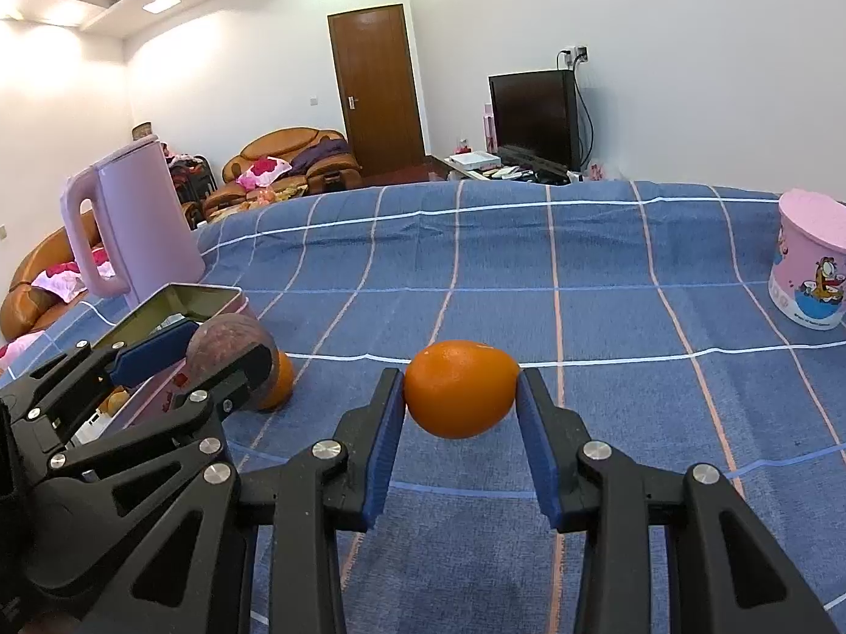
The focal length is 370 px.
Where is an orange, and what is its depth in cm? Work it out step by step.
Position in the image: (458, 388)
Edges: (450, 438), (468, 340)
Size in the image = sqrt((468 - 450)^2 + (438 - 340)^2) = 100 px
Real size: about 3.2 cm
Depth = focal length * real size / size in the image = 370 * 3.2 / 100 = 11.8 cm
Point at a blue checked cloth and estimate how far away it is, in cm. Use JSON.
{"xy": [644, 314], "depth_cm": 25.2}
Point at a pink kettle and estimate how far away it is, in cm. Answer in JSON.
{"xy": [147, 237], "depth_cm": 34.5}
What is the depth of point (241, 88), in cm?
321.6
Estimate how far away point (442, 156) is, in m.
3.83
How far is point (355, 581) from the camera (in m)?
0.12
